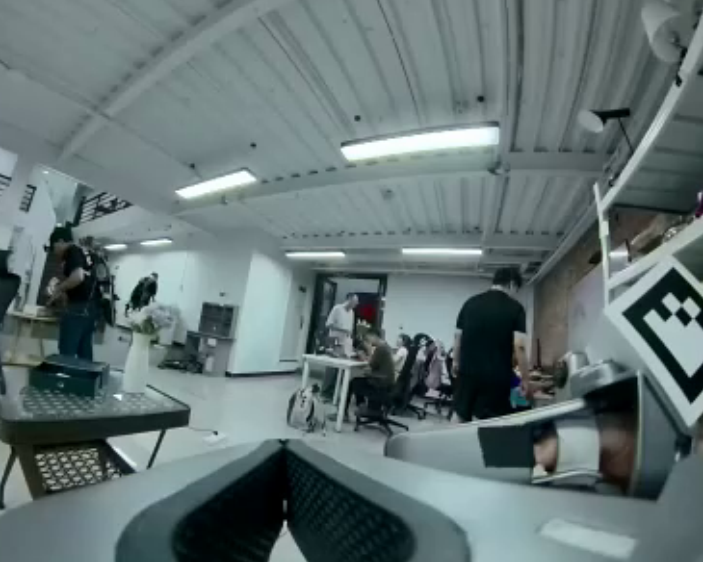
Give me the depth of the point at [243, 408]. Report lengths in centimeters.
303.0 cm
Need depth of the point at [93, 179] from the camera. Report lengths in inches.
120.1 in
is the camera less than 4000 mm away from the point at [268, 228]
No
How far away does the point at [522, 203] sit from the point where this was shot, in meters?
3.554 m
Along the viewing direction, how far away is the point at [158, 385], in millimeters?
3077 mm
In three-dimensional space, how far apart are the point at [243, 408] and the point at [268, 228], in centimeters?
340.0 cm
